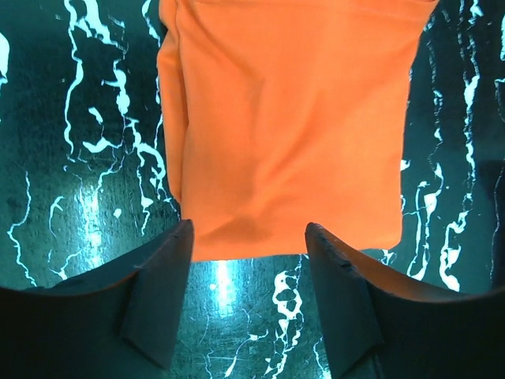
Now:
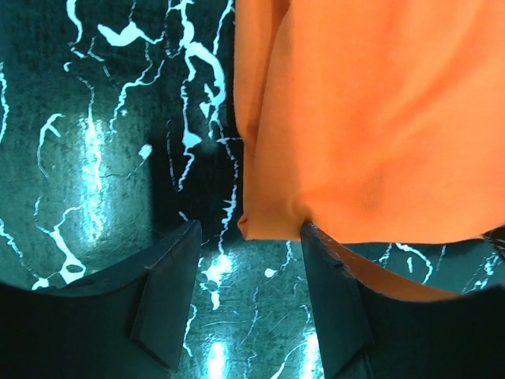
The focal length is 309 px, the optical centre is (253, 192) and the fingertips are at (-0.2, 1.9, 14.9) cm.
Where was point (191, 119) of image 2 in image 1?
[145, 189]
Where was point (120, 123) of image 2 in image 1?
[99, 197]
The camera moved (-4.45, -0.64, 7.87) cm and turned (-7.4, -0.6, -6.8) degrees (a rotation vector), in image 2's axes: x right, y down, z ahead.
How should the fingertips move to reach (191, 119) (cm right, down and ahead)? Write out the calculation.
In image 1: (145, 189)
Lens distortion: small
Without the rotation = (145, 189) rotated by (7.4, 0.6, 6.8) degrees = (151, 136)
Disparity in x = 151 − 191 = -40 px
Pixels from centre = 151 − 253 = -102 px
Depth = (focal length × move right − pixels from centre × move ahead) / disparity = (309 × (-4.45) − (-102) × 7.87) / (-40) = (-1375.05 − (-802.74)) / (-40) = -572.31 / (-40) = 14.3 cm
Right of the camera = (x − centre x) × depth / focal length = (191 − 253) × 14.3 / 309 = -2.9 cm
Down from the camera = (y − centre y) × depth / focal length = (119 − 192) × 14.3 / 309 = -3.4 cm
From the fingertips = (right, down, depth) − fingertips = (-2.9, -3.4, 14.3) − (-0.2, 1.9, 14.9) = (-2.7, -5.3, -0.6) cm
Between the fingers? no
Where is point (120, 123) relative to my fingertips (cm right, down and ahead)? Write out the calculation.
In image 1: (99, 197)
Lens distortion: small
Without the rotation = (99, 197) rotated by (7.4, 0.6, 6.8) degrees = (104, 139)
Disparity in x = 104 − 120 = -16 px
Pixels from centre = 104 − 253 = -149 px
Depth = (focal length × move right − pixels from centre × move ahead) / disparity = (309 × (-4.45) − (-149) × 7.87) / (-16) = (-1375.05 − (-1172.63)) / (-16) = -202.42 / (-16) = 12.7 cm
Right of the camera = (x − centre x) × depth / focal length = (120 − 253) × 12.7 / 309 = -5.5 cm
Down from the camera = (y − centre y) × depth / focal length = (123 − 192) × 12.7 / 309 = -2.8 cm
From the fingertips = (right, down, depth) − fingertips = (-5.5, -2.8, 12.7) − (-0.2, 1.9, 14.9) = (-5.3, -4.7, -2.2) cm
Between the fingers? no
